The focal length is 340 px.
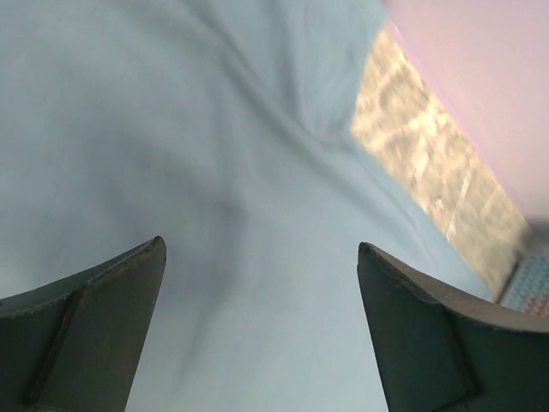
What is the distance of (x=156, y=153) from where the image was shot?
0.228m

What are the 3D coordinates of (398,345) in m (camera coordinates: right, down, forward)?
(0.038, 0.041, 0.100)

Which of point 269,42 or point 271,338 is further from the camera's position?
point 271,338

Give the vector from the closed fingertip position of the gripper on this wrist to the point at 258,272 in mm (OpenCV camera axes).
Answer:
(-7, 37, 139)

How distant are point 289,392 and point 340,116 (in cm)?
27.3

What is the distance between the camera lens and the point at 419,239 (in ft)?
1.320

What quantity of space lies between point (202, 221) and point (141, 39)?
128 millimetres

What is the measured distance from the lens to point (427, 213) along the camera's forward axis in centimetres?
40.2

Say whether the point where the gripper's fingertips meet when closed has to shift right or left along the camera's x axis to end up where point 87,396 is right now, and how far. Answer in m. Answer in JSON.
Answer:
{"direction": "left", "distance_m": 0.044}

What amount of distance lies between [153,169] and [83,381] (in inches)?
6.36

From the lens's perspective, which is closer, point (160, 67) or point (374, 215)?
point (160, 67)

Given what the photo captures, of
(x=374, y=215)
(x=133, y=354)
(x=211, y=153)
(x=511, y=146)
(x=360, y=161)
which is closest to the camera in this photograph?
(x=133, y=354)

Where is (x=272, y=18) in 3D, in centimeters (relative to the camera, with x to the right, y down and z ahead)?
(-0.1, -14.5, 25.5)

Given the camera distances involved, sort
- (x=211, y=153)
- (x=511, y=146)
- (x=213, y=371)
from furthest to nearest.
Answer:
(x=511, y=146) > (x=213, y=371) > (x=211, y=153)

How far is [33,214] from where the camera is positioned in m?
0.197

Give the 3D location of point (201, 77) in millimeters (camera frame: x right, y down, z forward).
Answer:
(-51, -91, 234)

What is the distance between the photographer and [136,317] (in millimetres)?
120

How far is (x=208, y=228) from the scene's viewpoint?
10.12 inches

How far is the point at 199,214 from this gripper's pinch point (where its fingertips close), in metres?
0.114

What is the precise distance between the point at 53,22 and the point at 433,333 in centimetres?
23.5

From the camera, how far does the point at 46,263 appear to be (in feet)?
0.671

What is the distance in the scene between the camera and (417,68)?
1.141ft

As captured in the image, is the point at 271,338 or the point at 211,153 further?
the point at 271,338

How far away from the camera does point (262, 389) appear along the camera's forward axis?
1.027 ft

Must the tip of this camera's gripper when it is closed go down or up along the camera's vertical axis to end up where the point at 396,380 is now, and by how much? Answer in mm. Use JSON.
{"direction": "down", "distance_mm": 35}

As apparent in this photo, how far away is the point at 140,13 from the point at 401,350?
0.231 metres

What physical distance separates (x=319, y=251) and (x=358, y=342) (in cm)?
13.2
